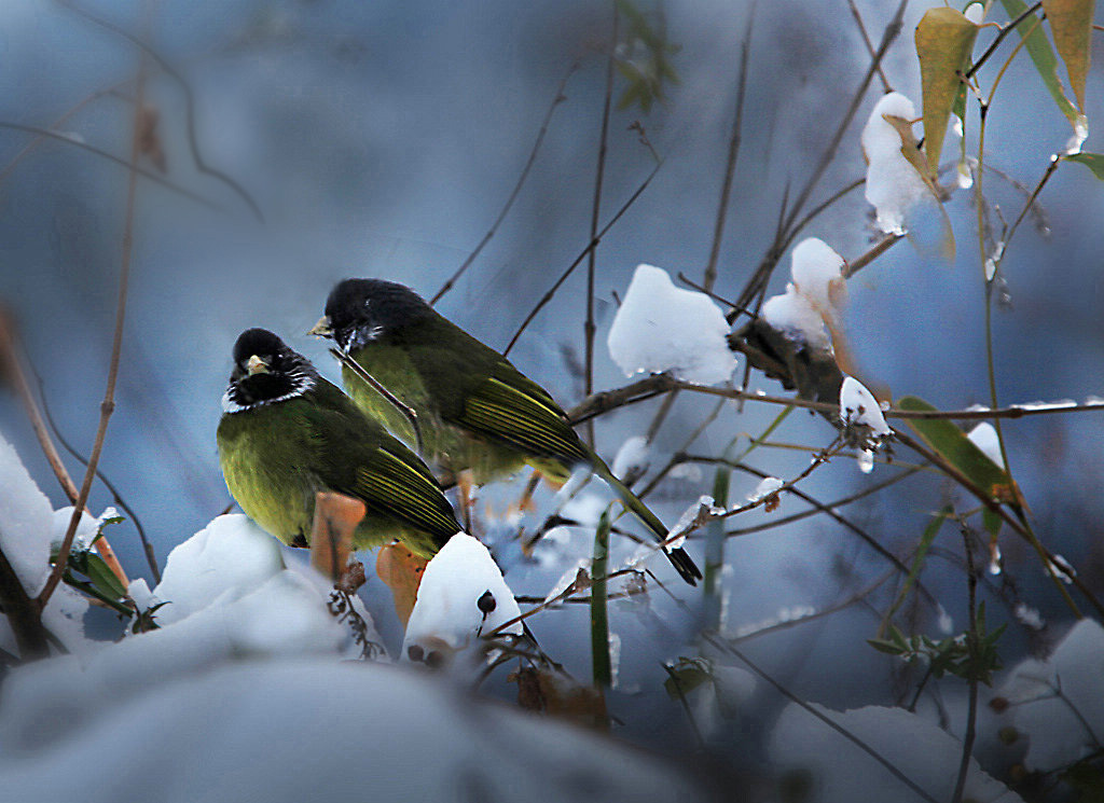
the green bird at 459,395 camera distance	600 mm
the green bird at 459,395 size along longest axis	215 mm
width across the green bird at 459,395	60 mm
